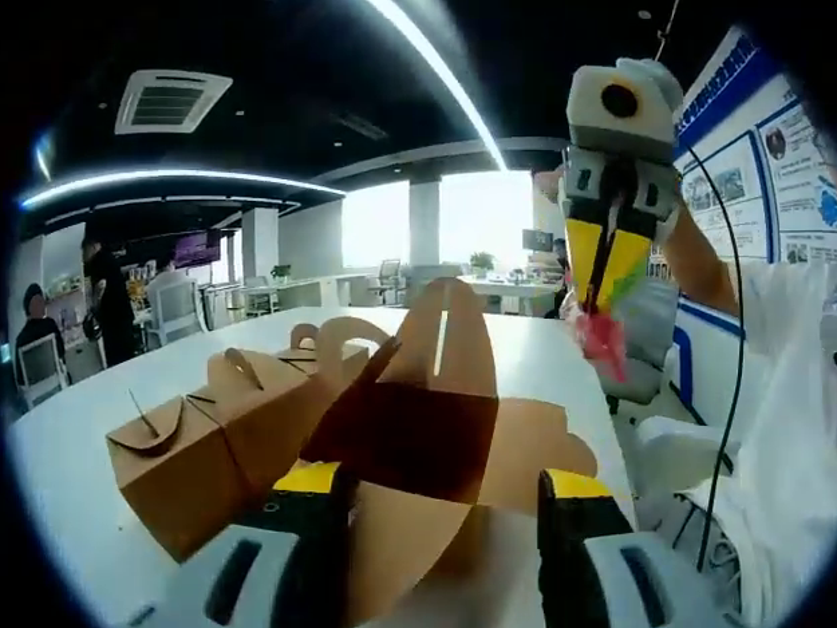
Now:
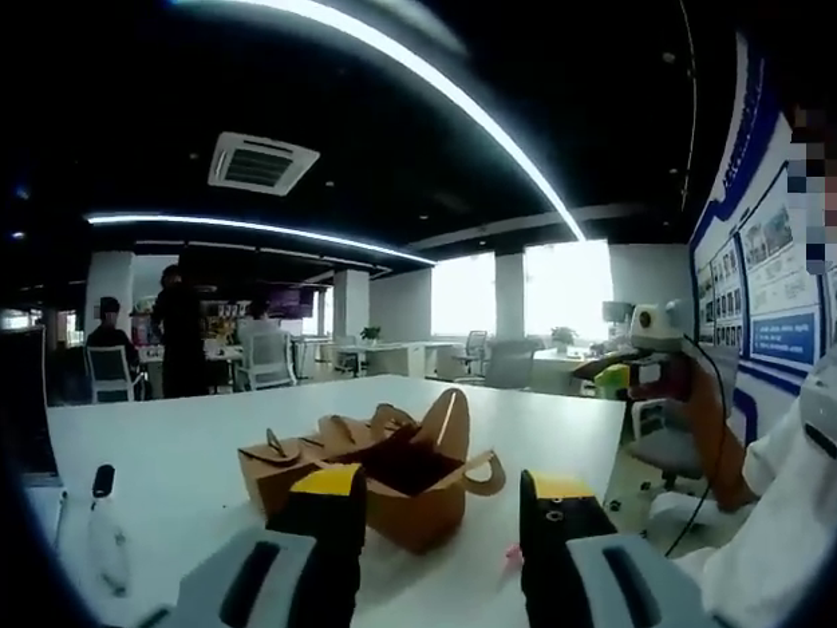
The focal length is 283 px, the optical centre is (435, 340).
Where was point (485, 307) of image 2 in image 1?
[399, 237]
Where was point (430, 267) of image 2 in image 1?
[341, 198]
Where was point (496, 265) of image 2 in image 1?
[410, 194]
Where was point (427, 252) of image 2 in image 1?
[339, 182]
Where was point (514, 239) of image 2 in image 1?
[431, 166]
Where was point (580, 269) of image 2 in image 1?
[500, 197]
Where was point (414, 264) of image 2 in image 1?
[325, 196]
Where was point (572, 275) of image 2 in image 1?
[491, 203]
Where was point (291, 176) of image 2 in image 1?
[200, 109]
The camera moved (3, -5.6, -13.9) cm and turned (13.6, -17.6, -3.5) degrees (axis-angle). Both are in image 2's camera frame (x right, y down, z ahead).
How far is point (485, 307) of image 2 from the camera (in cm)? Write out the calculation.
Same point in image 1: (399, 237)
Lens distortion: small
With the camera's turn undone = (399, 237) rotated by (-13.6, 17.6, 3.5) degrees = (491, 309)
Shift in x = 491 - 485 = 6 px, too small to triangulate
Depth by eye ≈ 512.6 cm
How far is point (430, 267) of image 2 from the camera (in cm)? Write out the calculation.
Same point in image 1: (341, 198)
Lens distortion: too large to triangulate
Depth by eye ≈ 573.0 cm
